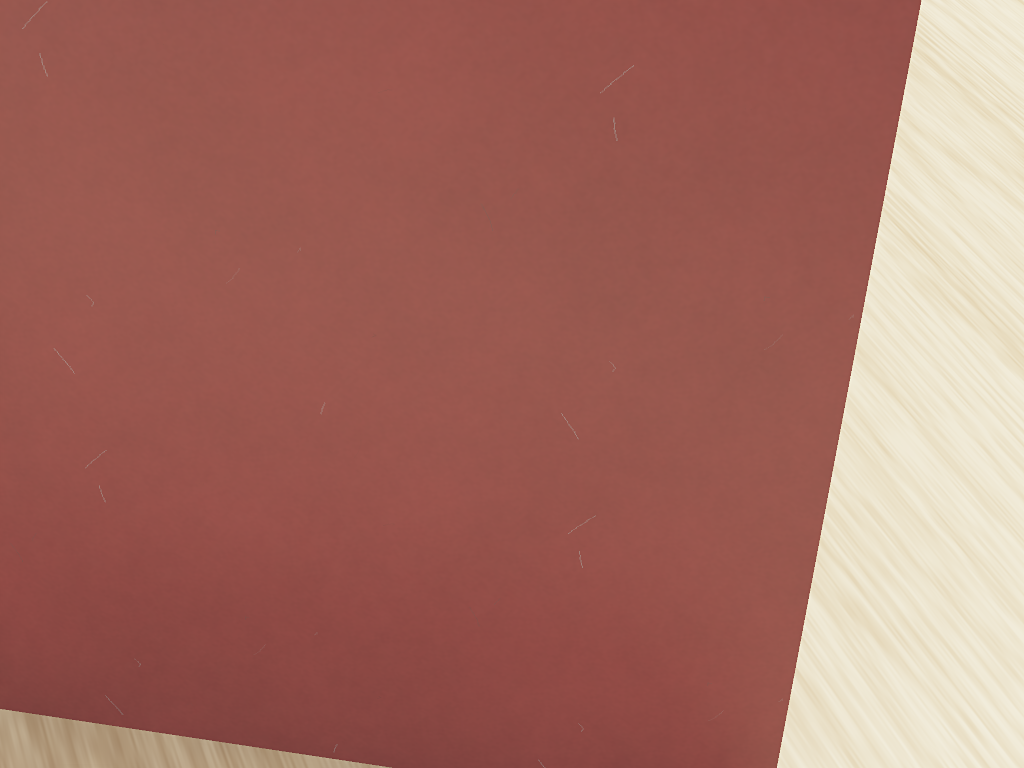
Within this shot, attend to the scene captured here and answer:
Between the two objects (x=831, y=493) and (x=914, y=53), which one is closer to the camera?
(x=831, y=493)

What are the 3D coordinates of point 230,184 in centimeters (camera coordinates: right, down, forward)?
(-3.5, -2.5, 23.0)

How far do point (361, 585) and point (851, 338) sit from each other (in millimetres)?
83

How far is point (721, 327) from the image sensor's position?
23.2 cm

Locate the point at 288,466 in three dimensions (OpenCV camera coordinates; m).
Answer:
(-0.031, 0.011, 0.258)

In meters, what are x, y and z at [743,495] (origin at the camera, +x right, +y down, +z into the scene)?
(0.031, 0.015, 0.248)

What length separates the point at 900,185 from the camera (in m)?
0.434

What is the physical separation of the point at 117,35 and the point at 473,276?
5.2 centimetres

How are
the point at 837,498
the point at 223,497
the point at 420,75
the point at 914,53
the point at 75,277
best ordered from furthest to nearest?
1. the point at 914,53
2. the point at 837,498
3. the point at 223,497
4. the point at 75,277
5. the point at 420,75

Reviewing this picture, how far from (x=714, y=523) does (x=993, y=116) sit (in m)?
0.243

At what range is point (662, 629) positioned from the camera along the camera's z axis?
26.6 cm

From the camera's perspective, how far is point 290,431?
25.4 centimetres

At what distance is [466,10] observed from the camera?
21.0 centimetres

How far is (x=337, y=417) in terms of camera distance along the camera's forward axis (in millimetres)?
251

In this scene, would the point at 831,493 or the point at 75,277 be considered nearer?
the point at 75,277

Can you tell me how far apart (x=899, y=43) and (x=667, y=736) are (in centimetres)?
11.9

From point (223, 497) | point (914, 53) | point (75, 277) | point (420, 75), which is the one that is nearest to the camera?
point (420, 75)

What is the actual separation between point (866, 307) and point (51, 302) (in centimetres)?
20.2

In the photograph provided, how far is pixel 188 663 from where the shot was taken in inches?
11.28

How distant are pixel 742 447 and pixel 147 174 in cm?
8.3

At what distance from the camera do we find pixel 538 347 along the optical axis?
238 millimetres

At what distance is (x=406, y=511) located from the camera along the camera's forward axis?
259mm

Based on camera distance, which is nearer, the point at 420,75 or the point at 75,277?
the point at 420,75
